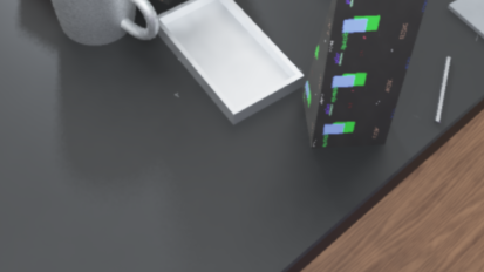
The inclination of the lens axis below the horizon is 56 degrees.
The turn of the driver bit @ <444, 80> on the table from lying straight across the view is 74 degrees.
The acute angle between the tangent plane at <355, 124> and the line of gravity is 0 degrees.
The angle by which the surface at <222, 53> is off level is 0 degrees.
